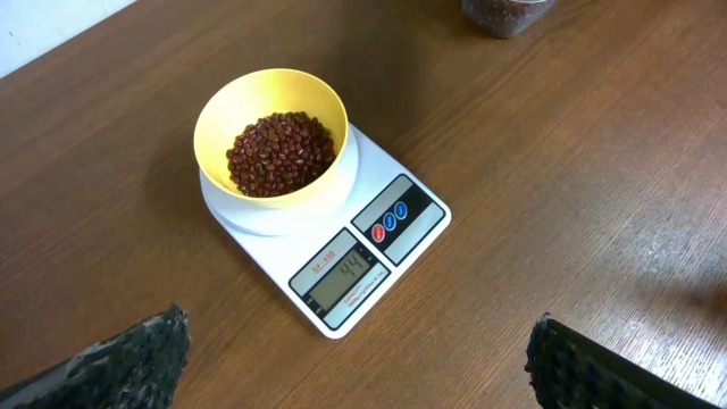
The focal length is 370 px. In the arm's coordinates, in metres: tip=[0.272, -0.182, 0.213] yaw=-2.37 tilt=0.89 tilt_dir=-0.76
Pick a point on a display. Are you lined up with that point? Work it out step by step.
Display: pixel (352, 267)
Spot straight below the gripper: (374, 362)
Offset right in the picture ≈ -0.019 m
Offset up in the picture ≈ 0.073 m
Picture right, in the arm's axes = (cos(yaw), sin(yaw)) = (cos(-2.37), sin(-2.37)) = (-0.717, -0.697)
Picture up, in the arm's axes = (-sin(yaw), cos(yaw)) = (0.697, -0.717)
Move = offset right × picture right + offset up × picture up = -0.019 × (-0.717, -0.697) + 0.073 × (0.697, -0.717) = (0.065, -0.039) m
Goal = tip + move = (0.272, -0.182) + (0.065, -0.039) = (0.337, -0.221) m
Distance to move = √(0.065² + (-0.039)²) = 0.076 m
Lined up (within 0.02 m)? 0.076 ≥ 0.02, so no
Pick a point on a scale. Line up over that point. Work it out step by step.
Scale: pixel (334, 248)
Spot straight below the gripper: (374, 362)
Offset right in the picture ≈ -0.034 m
Offset up in the picture ≈ 0.089 m
Picture right, in the arm's axes = (cos(yaw), sin(yaw)) = (cos(-2.37), sin(-2.37)) = (-0.717, -0.697)
Picture up, in the arm's axes = (-sin(yaw), cos(yaw)) = (0.697, -0.717)
Move = offset right × picture right + offset up × picture up = -0.034 × (-0.717, -0.697) + 0.089 × (0.697, -0.717) = (0.086, -0.040) m
Goal = tip + move = (0.272, -0.182) + (0.086, -0.040) = (0.358, -0.222) m
Distance to move = √(0.086² + (-0.040)²) = 0.095 m
Lined up to begin with (within 0.02 m)? 0.095 ≥ 0.02, so no
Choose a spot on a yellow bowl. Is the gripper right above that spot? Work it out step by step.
Yellow bowl: pixel (278, 90)
Spot straight below the gripper: (374, 362)
Offset right in the picture ≈ -0.082 m
Offset up in the picture ≈ 0.215 m
Picture right, in the arm's axes = (cos(yaw), sin(yaw)) = (cos(-2.37), sin(-2.37)) = (-0.717, -0.697)
Picture up, in the arm's axes = (-sin(yaw), cos(yaw)) = (0.697, -0.717)
Move = offset right × picture right + offset up × picture up = -0.082 × (-0.717, -0.697) + 0.215 × (0.697, -0.717) = (0.209, -0.097) m
Goal = tip + move = (0.272, -0.182) + (0.209, -0.097) = (0.481, -0.279) m
Distance to move = √(0.209² + (-0.097)²) = 0.230 m
Lined up (within 0.02 m)? 0.230 ≥ 0.02, so no
